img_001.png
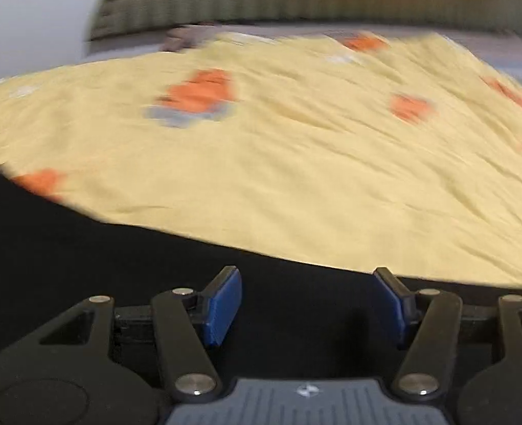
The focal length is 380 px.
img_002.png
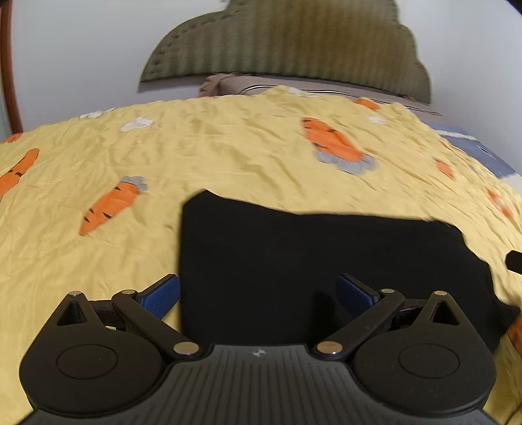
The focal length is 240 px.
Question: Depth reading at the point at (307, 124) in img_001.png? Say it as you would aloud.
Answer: thirty-eight centimetres

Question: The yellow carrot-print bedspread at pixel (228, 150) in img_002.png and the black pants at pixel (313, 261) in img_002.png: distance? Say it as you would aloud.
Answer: twenty-one centimetres

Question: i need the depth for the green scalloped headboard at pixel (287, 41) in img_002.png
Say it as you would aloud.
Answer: one hundred one centimetres

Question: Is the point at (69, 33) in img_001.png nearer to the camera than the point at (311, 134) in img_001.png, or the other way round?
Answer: the point at (311, 134) in img_001.png

